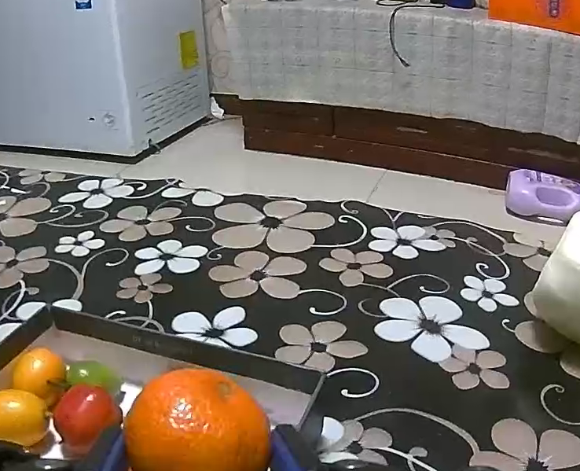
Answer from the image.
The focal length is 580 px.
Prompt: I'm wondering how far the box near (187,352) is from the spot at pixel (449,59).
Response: 1.51 meters

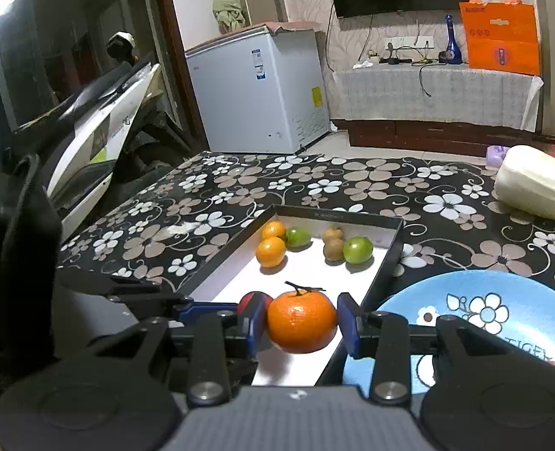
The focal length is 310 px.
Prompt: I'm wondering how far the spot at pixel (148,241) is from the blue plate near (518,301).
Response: 0.52 meters

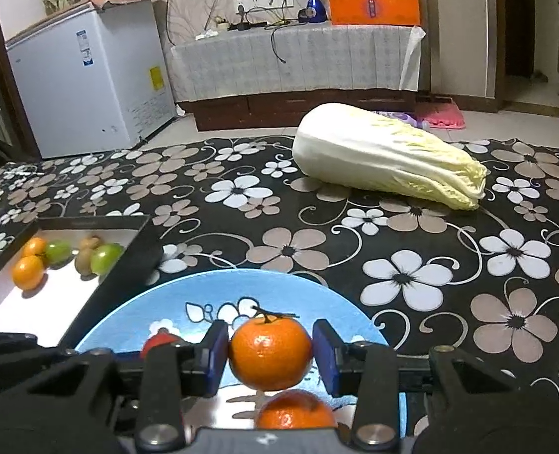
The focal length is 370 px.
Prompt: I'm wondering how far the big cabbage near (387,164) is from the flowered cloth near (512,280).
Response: 0.16 meters

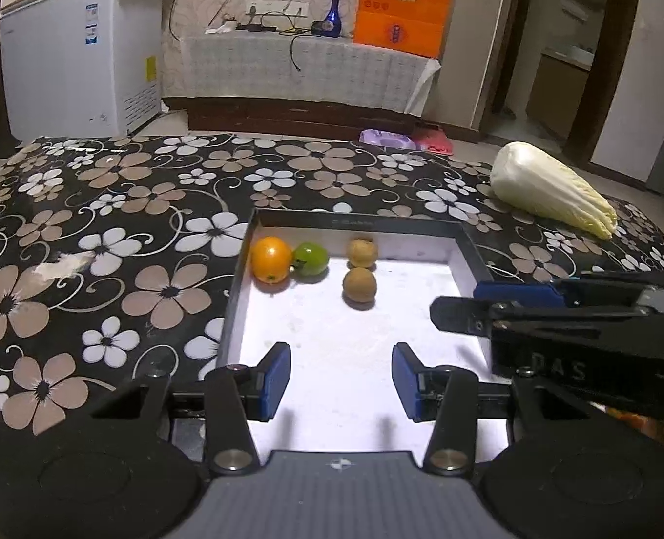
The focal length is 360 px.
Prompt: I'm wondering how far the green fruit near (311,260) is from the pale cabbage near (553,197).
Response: 0.33 meters

